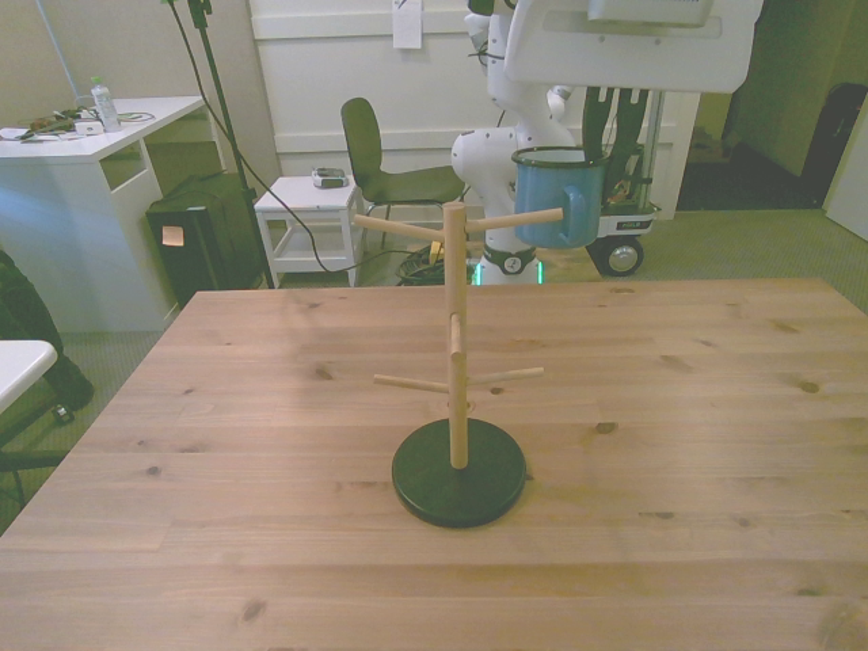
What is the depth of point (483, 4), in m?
0.82
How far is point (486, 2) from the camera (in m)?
0.81
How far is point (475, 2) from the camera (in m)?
0.82
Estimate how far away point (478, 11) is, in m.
0.84
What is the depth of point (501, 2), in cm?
81.3
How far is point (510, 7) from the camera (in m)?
0.82
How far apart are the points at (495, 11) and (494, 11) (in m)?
0.002
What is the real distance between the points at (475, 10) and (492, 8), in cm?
2.8
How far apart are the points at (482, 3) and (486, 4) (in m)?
0.007
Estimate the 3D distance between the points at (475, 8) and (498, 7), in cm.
3.6
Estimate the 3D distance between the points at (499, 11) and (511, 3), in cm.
2.7
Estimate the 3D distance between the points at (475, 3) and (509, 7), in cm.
5.4
